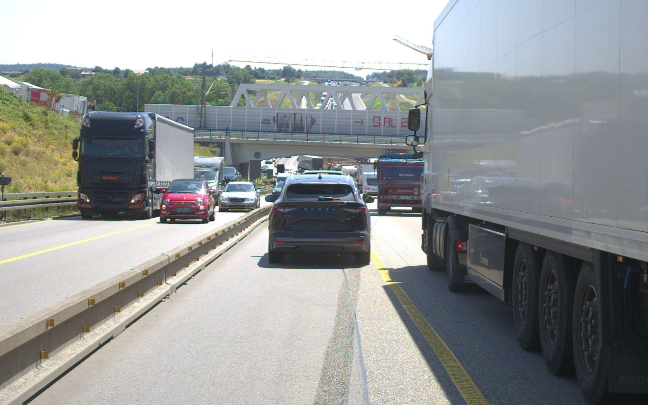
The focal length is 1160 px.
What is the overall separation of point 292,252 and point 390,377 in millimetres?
10667

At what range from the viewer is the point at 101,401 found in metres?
7.86

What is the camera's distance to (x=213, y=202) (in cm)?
3935

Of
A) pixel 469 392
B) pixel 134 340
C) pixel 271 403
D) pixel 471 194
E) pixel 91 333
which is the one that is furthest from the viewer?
pixel 471 194

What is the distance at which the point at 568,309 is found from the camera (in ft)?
29.2

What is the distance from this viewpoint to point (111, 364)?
9.41 m

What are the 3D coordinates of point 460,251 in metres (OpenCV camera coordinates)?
(1.89, 0.72, 15.80)

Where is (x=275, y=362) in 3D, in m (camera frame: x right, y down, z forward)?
(-0.38, 1.36, 9.65)

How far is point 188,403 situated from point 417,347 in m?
3.30

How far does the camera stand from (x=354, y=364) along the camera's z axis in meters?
9.58

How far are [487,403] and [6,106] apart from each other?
6888cm

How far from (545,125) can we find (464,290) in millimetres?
6183

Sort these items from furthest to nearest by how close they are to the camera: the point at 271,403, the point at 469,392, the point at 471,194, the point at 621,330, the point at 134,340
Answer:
the point at 471,194 → the point at 134,340 → the point at 469,392 → the point at 271,403 → the point at 621,330

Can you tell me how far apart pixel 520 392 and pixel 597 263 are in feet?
4.45

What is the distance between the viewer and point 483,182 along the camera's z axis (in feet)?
42.5

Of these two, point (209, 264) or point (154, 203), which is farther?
point (154, 203)

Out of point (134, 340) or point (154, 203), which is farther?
point (154, 203)

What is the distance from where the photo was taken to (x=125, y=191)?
1655 inches

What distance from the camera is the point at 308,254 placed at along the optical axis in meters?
19.7

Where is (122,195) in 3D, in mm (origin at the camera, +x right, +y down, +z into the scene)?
(-7258, -101, 42143)

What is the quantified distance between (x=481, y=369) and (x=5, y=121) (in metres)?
64.9

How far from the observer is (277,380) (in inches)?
344

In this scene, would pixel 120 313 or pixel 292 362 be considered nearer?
pixel 292 362
